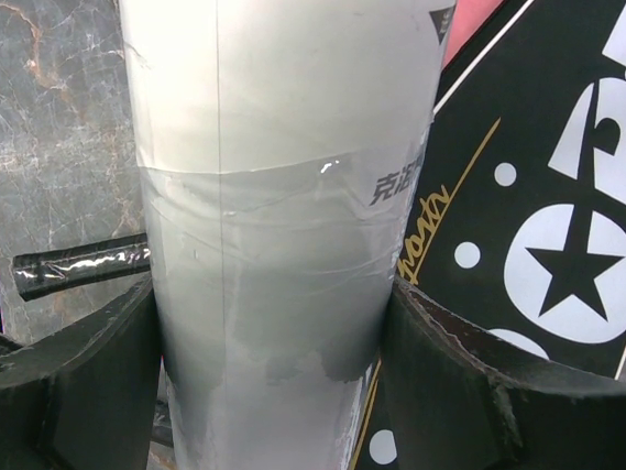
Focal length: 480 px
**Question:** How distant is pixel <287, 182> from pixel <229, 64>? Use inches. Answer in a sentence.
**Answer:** The estimated distance from pixel <287, 182> to pixel <229, 64> is 0.9 inches.

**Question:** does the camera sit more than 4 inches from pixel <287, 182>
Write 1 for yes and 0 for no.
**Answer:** 0

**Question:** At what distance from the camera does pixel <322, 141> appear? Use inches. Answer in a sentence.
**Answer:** In this image, the depth of pixel <322, 141> is roughly 3.1 inches.

